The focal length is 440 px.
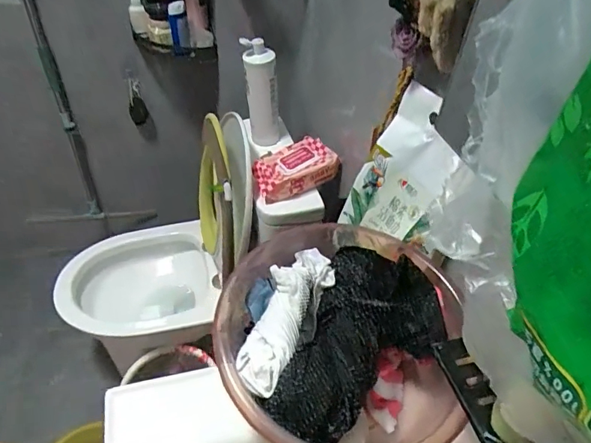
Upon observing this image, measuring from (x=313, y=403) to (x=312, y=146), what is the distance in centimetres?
64.9

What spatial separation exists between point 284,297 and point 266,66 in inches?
24.41

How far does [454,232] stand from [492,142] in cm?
8.2

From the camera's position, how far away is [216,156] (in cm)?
116.0

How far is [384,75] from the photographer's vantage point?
46.09 inches

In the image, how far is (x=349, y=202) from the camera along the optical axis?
2.439 feet

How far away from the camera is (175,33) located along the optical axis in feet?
4.104

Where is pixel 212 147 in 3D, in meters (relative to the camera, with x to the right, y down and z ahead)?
(-0.216, -0.192, 1.139)

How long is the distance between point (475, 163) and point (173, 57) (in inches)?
43.64

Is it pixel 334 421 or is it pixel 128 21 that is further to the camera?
pixel 128 21

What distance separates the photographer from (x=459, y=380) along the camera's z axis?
0.496 meters

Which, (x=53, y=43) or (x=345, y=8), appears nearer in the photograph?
(x=345, y=8)

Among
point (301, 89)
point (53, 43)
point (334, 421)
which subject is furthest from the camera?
point (53, 43)

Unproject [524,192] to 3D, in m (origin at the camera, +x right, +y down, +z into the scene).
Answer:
(0.139, -0.018, 0.267)

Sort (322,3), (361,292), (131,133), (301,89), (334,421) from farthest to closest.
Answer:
(131,133) → (301,89) → (322,3) → (361,292) → (334,421)

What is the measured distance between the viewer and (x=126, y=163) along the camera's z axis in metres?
1.477

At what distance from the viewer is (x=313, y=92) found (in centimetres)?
117.8

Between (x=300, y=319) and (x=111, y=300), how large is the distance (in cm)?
91.4

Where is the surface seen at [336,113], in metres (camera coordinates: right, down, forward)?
(0.114, -0.304, 1.240)

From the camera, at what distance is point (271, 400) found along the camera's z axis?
492 millimetres

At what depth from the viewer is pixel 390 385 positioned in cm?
61.3

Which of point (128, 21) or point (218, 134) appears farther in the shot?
point (128, 21)

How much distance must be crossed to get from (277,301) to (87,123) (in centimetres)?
114.5
